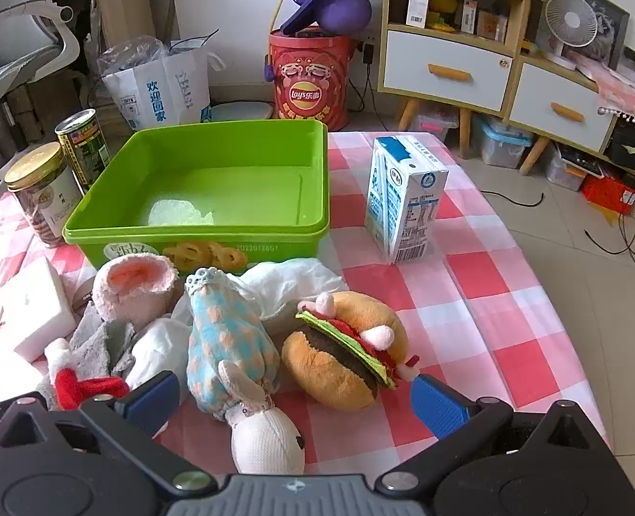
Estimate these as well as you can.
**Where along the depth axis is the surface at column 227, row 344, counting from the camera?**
7.5 in

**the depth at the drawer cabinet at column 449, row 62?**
33.2 in

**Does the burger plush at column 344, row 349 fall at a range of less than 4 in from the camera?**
no

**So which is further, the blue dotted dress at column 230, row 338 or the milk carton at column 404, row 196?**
the milk carton

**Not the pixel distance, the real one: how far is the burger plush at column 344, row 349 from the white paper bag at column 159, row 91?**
43.1 in

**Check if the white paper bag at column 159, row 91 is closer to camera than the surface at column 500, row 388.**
no

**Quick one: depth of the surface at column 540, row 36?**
33.3 in

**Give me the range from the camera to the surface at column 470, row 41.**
30.9 in

